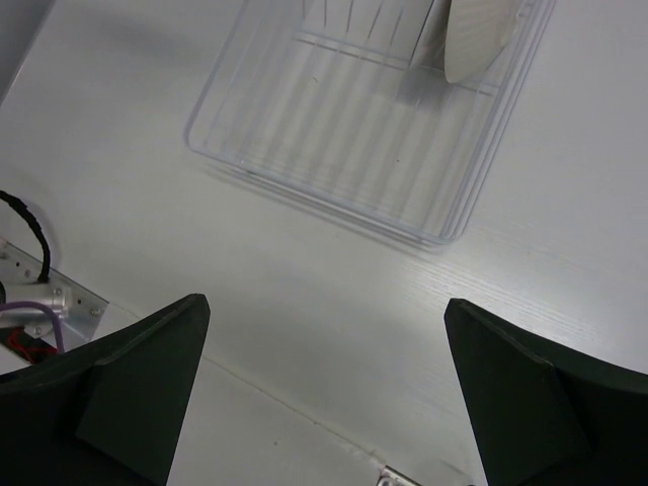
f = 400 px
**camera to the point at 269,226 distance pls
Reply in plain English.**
From the viewpoint of this photo, the point at 269,226 is 50.8 cm away.

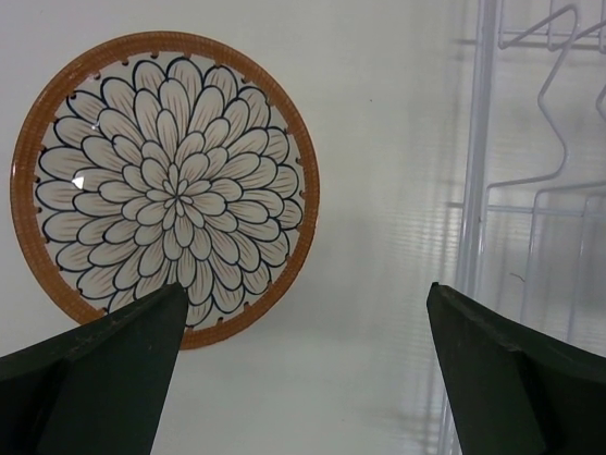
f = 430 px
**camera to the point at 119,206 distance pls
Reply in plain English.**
From the viewpoint of this photo, the point at 119,206 is 30.6 cm away.

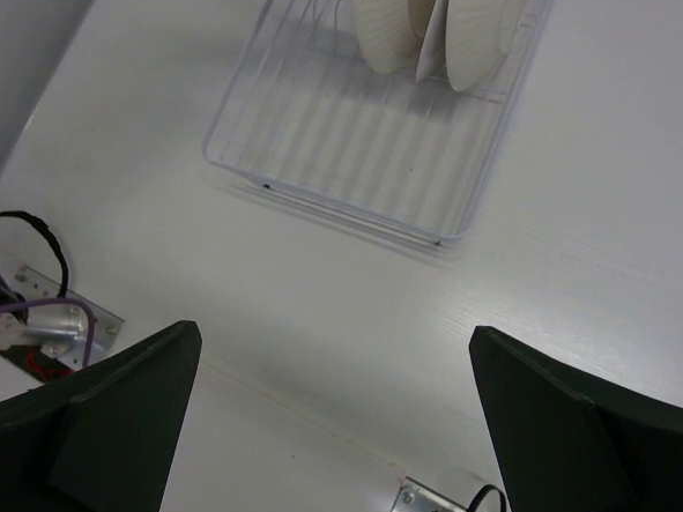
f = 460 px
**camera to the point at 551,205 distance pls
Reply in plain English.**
From the viewpoint of this photo, the point at 551,205 is 51.8 cm away.

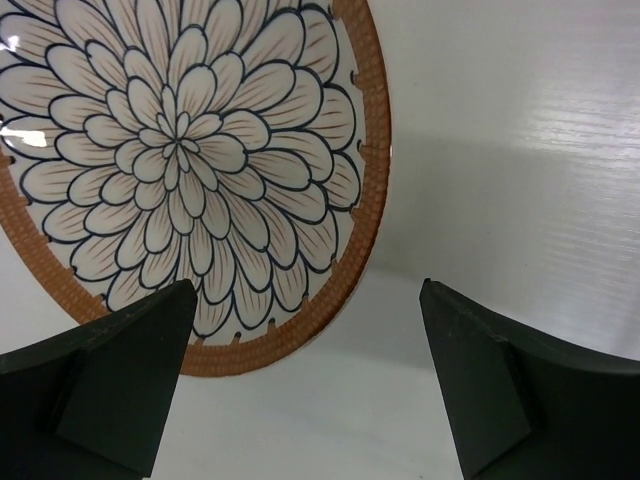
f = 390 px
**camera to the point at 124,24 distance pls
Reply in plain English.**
From the viewpoint of this photo, the point at 124,24 is 16.4 cm away.

